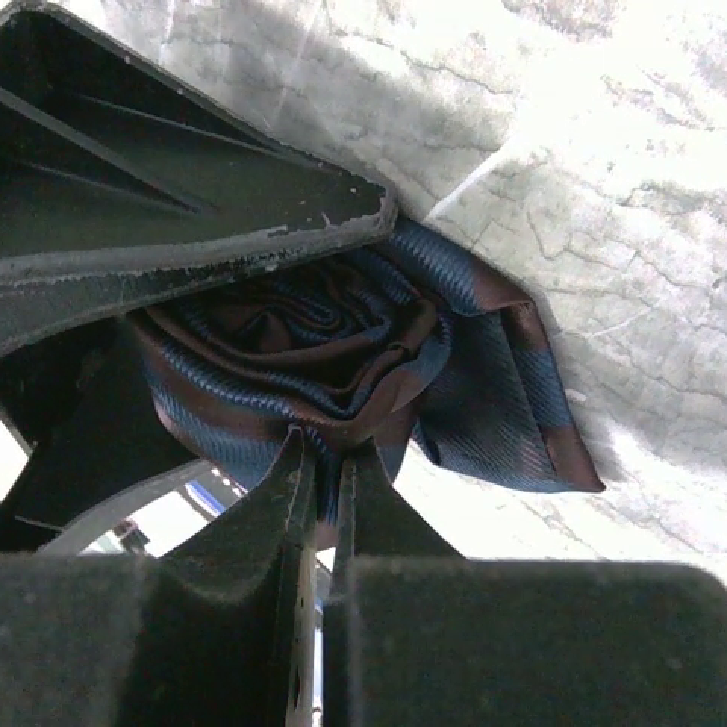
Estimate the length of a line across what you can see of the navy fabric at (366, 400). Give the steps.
Real size ~ 7.7 cm
Edge pixels: (204, 457), (546, 339)
Apparent size = sqrt((546 - 204)**2 + (457 - 339)**2) = 362 px
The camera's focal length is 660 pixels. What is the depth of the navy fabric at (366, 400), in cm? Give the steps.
Depth = focal length * real size / apparent size = 660 * 7.7 / 362 = 14.0 cm
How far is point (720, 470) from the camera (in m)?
0.125
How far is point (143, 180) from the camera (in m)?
0.119
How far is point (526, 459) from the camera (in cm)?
15.4
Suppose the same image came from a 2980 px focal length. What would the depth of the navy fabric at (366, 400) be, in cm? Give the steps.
Depth = focal length * real size / apparent size = 2980 * 7.7 / 362 = 63.4 cm
